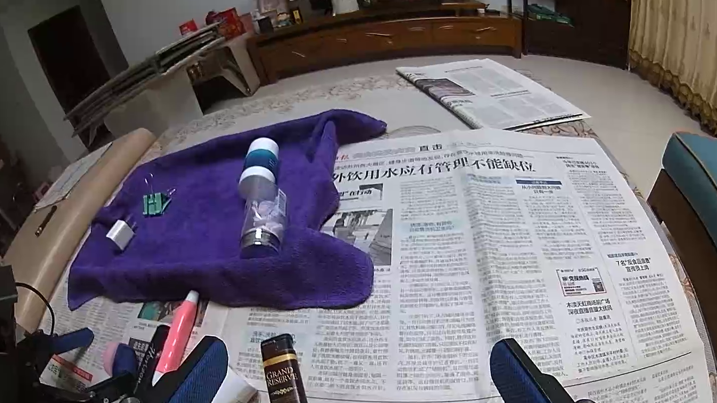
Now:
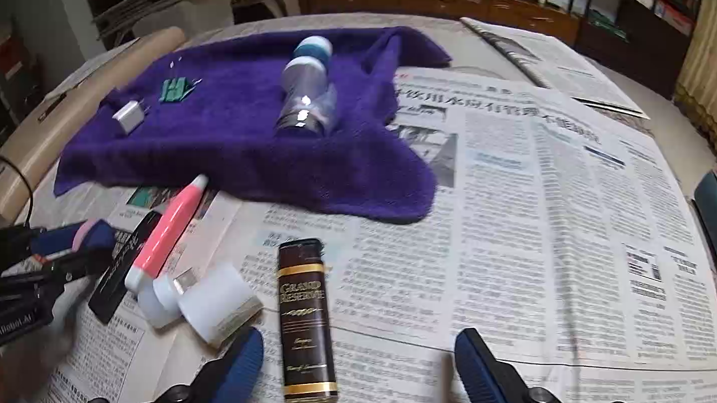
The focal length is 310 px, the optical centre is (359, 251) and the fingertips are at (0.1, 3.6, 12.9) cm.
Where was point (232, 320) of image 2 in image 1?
out of view
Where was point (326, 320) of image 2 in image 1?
[302, 394]
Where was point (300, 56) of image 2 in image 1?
[250, 166]
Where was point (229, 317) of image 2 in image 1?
[234, 402]
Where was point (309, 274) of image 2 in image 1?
[285, 362]
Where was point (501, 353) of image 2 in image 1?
[441, 396]
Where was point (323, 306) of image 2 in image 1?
[298, 384]
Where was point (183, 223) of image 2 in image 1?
[187, 332]
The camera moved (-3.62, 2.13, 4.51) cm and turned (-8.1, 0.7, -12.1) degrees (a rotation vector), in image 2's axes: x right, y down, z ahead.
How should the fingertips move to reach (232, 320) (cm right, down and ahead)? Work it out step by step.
Match in image 1: out of view, so can't triangulate
Depth ~ 12.3 cm
Right of the camera ~ -5.5 cm
Down from the camera ~ 3.0 cm
Offset = (right, down, depth) - fingertips = (-5.5, 3.0, 12.3) - (0.1, 3.6, 12.9) = (-5.6, -0.6, -0.6) cm
If I closed now, would that point be between the fingertips? no
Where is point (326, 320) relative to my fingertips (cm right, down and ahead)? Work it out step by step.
Match in image 1: (302, 394)
Lens distortion: too large to triangulate
Depth ~ 13.1 cm
Right of the camera = (x - centre x) * depth / focal length = (326 - 359) * 13.1 / 310 = -1.4 cm
Down from the camera = (y - centre y) * depth / focal length = (320 - 251) * 13.1 / 310 = 2.9 cm
Offset = (right, down, depth) - fingertips = (-1.4, 2.9, 13.1) - (0.1, 3.6, 12.9) = (-1.5, -0.7, 0.2) cm
If I closed now, would that point be between the fingertips? yes
